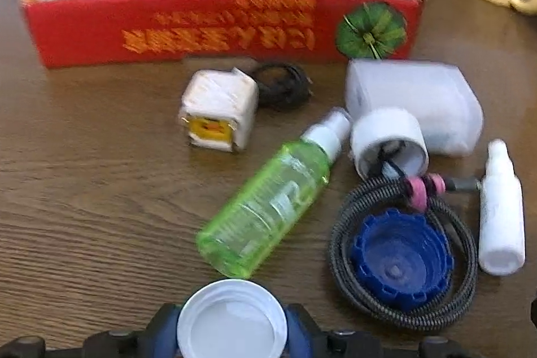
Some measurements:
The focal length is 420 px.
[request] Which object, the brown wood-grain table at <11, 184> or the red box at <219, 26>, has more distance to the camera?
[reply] the red box
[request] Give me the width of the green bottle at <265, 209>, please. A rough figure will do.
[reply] 3 cm
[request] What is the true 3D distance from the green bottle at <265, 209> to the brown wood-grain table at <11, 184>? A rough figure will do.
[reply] 18 cm
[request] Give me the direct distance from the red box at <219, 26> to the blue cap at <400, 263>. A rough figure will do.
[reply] 22 cm
